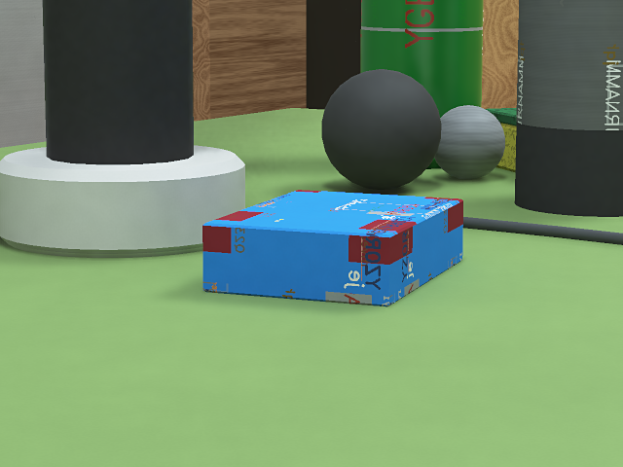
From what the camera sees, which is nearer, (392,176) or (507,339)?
(507,339)

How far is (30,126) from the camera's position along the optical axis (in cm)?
128.6

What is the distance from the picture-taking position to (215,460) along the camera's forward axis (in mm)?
387

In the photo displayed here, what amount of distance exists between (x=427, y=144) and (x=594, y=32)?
0.114m

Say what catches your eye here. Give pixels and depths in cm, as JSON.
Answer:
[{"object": "box", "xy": [333, 246], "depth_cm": 56.0}]

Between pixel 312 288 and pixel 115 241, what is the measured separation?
111 mm

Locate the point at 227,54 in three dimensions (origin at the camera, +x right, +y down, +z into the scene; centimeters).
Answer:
(-17.0, -36.1, 328.9)

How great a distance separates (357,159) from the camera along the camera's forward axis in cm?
81.2

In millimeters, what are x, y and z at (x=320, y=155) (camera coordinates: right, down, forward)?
(6, -47, 985)

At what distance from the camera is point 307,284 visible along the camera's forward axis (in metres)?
0.566

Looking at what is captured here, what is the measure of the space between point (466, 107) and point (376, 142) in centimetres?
8.2

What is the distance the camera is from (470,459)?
38.8cm

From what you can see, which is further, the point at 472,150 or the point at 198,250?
the point at 472,150

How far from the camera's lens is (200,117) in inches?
128.96

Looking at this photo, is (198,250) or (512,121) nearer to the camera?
(198,250)

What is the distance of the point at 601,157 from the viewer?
747 millimetres

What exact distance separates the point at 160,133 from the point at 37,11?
64.9cm

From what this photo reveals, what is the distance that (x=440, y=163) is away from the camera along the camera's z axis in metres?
0.869
